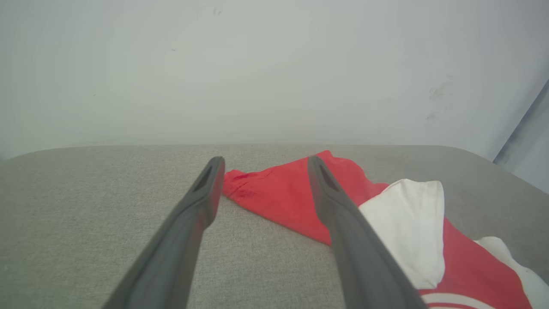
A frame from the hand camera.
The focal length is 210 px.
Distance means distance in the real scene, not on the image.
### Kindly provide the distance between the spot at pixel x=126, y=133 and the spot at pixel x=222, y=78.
about 31.0 centimetres

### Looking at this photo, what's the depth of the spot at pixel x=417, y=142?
about 78.4 centimetres

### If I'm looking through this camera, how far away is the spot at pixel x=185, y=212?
about 7.1 centimetres

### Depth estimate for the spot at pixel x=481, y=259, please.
about 20.7 centimetres

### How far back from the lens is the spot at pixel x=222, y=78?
about 54.9 centimetres

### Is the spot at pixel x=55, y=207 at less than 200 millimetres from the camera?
nope

